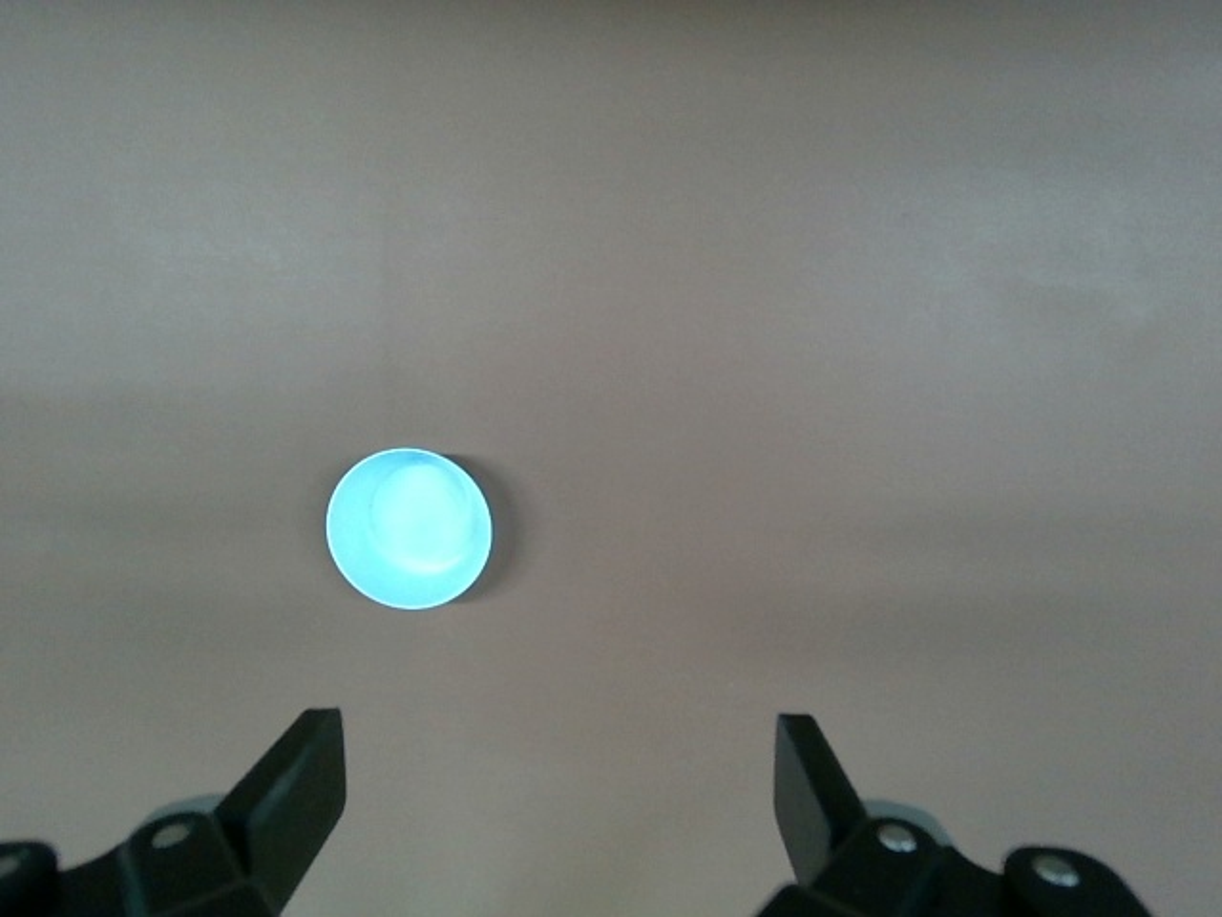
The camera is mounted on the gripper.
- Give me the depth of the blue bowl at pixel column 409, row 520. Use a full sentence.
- Seen from the camera, the blue bowl at pixel column 409, row 520 lies at a depth of 57.5 centimeters.
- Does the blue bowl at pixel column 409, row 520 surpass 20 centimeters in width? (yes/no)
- no
